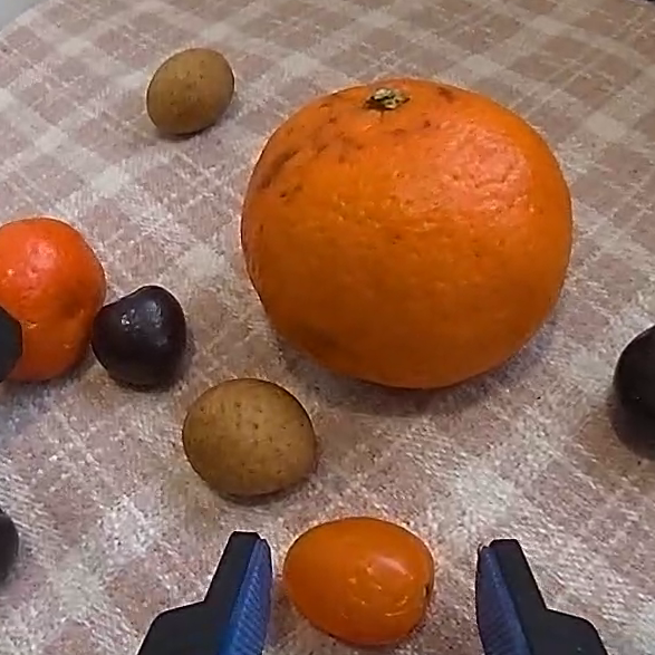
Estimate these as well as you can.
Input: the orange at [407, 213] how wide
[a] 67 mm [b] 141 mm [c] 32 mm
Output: a
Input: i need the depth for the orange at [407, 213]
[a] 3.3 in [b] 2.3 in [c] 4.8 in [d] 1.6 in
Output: c
